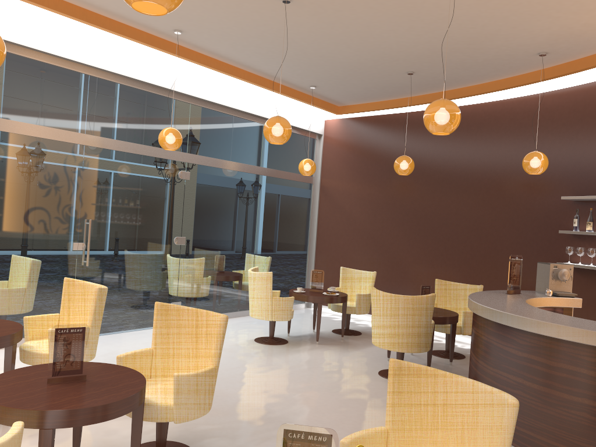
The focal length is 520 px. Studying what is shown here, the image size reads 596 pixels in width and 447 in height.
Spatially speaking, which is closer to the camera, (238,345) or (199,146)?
(238,345)

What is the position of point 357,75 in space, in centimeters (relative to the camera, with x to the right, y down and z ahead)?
(90, -226, 787)

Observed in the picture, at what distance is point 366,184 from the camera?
31.8 feet

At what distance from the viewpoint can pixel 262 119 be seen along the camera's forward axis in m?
9.11

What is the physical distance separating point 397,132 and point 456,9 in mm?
4041

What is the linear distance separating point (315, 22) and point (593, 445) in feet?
16.0

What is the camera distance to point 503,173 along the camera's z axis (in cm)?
785

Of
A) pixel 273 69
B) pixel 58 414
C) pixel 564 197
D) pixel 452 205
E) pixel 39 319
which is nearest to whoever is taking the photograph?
pixel 58 414

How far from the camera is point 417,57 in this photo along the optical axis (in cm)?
689

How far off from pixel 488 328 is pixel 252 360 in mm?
2942

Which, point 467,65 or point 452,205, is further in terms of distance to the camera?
point 452,205

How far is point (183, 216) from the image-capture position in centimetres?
789

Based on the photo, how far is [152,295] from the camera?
7.54 metres

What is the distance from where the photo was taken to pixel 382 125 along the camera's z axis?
31.3 feet

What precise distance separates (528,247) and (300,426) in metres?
6.62

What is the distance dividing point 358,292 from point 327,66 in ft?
11.9

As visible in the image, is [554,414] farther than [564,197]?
No

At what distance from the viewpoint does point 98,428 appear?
3.99 metres

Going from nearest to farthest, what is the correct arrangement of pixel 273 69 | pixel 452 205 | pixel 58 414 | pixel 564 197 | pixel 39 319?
1. pixel 58 414
2. pixel 39 319
3. pixel 564 197
4. pixel 273 69
5. pixel 452 205

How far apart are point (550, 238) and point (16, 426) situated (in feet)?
22.4

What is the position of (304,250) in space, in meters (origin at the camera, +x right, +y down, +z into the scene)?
(0.12, 0.54, 10.24)

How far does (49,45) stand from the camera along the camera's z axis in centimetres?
612

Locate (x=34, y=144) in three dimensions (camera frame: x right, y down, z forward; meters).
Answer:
(-3.13, -0.94, 6.13)
